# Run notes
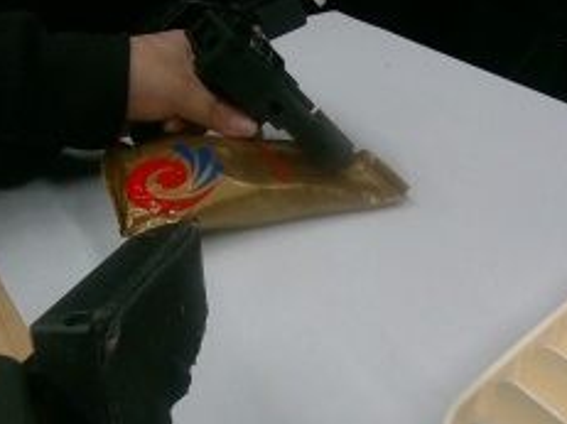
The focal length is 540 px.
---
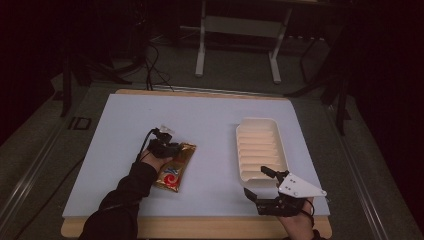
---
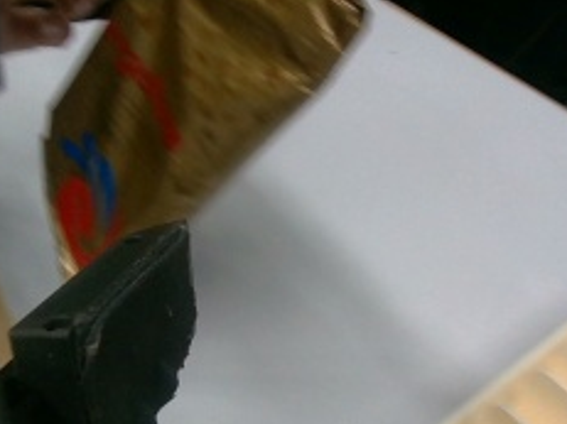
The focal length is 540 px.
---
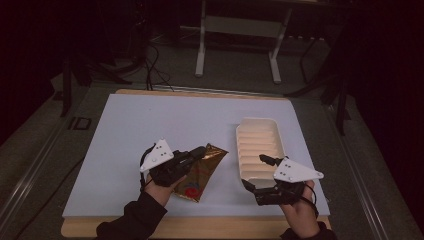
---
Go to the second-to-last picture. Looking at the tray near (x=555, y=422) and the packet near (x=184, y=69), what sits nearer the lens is the packet.
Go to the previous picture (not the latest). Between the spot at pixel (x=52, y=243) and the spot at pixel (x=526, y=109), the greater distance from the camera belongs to the spot at pixel (x=526, y=109).
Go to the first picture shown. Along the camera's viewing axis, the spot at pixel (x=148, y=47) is 353mm out.
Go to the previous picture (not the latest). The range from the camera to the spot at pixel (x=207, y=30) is 175mm.
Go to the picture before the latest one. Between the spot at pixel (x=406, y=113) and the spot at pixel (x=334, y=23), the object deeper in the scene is the spot at pixel (x=406, y=113).
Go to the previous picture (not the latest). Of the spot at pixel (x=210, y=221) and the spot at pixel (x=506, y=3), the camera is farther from the spot at pixel (x=506, y=3).
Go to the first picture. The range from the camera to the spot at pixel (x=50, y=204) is 383mm.
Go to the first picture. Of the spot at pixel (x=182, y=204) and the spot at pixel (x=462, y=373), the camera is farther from the spot at pixel (x=182, y=204).
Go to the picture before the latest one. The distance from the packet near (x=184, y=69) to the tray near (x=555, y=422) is 210mm.
